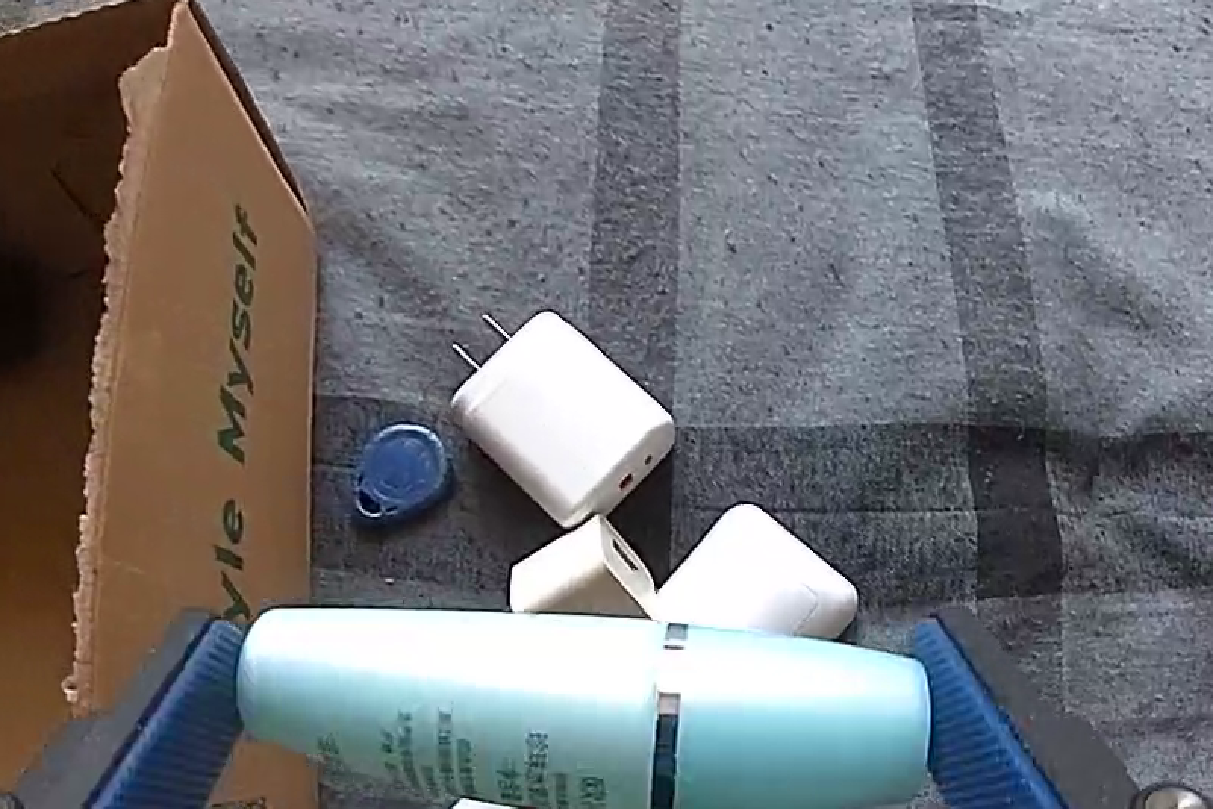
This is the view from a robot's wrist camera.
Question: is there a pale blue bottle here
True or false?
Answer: true

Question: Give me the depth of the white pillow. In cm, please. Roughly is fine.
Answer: not in this picture

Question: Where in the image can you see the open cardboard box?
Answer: 203,374

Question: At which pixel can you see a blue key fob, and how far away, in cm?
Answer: 400,468, 26 cm

